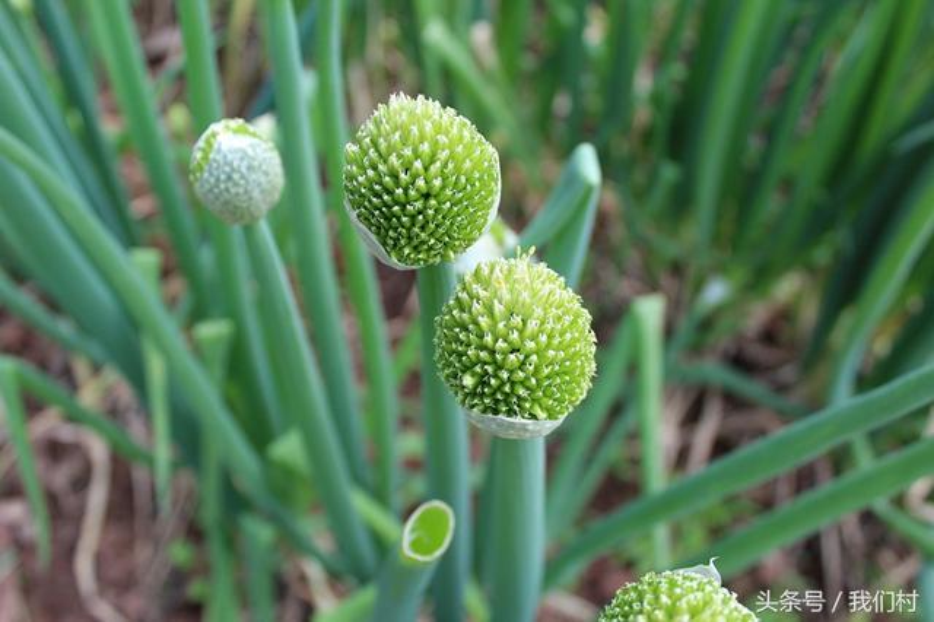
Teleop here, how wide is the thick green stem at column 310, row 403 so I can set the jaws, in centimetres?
1.2 cm

